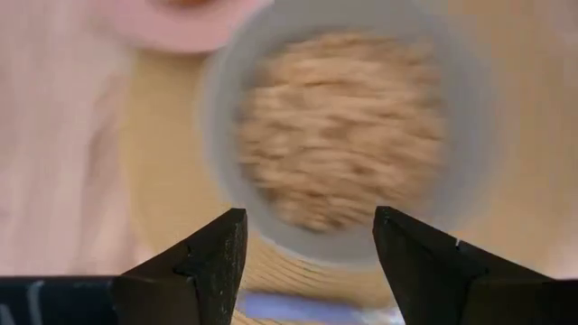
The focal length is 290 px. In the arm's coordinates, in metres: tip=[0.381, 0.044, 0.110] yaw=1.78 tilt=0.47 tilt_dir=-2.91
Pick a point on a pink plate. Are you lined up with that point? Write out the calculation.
Pink plate: at (165, 27)
Going straight down, the gripper lands at: (304, 206)
Offset right in the image ≈ -0.108 m
Offset up in the image ≈ 0.138 m
Image right, in the arm's axes = (cos(yaw), sin(yaw)) = (cos(1.78), sin(1.78)) = (-0.208, 0.978)
Image up, in the arm's axes = (-sin(yaw), cos(yaw)) = (-0.978, -0.208)
Move = offset right × image right + offset up × image up = -0.108 × (-0.208, 0.978) + 0.138 × (-0.978, -0.208) = (-0.113, -0.134) m
Target = tip + move = (0.381, 0.044) + (-0.113, -0.134) = (0.268, -0.090) m
Distance to move = √((-0.113)² + (-0.134)²) = 0.175 m
Lined up (within 0.02 m)? 0.175 ≥ 0.02, so no
